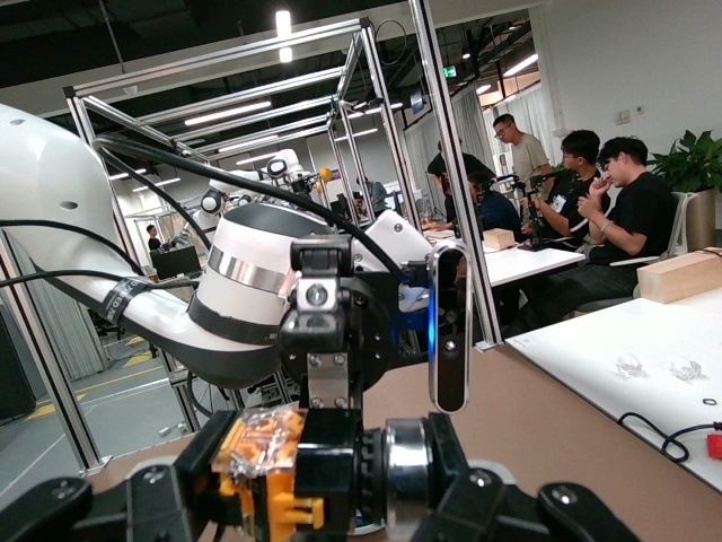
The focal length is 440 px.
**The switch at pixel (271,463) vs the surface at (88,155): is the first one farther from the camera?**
no

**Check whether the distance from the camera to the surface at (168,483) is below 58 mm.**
no

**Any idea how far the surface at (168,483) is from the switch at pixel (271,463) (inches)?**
1.0 in

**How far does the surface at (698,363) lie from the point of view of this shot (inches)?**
35.8 in

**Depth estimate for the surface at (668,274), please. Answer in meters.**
1.223 m

